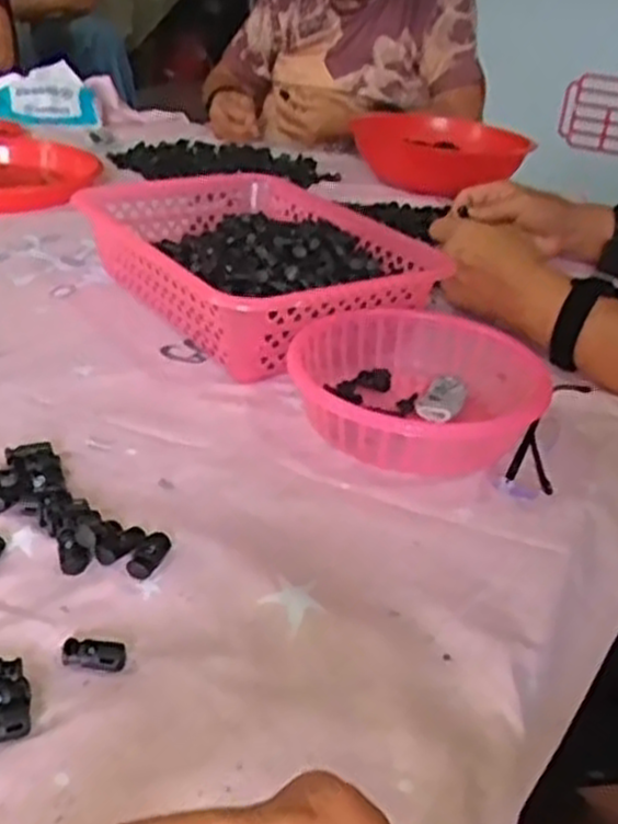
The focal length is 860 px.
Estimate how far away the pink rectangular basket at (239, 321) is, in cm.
74.3
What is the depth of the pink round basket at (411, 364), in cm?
59.7
